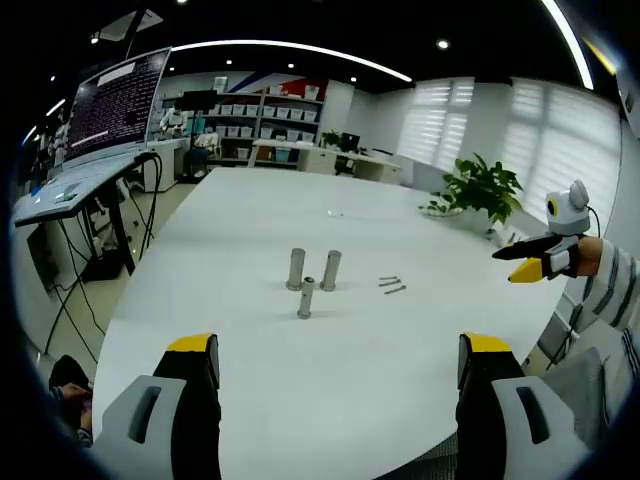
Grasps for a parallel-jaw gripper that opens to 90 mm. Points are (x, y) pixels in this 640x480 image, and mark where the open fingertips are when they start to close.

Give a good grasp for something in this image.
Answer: [[318, 269], [343, 275]]

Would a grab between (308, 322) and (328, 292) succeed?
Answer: No

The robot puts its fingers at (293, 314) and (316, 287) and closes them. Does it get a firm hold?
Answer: Yes

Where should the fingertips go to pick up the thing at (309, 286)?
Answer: [[293, 298], [319, 302]]

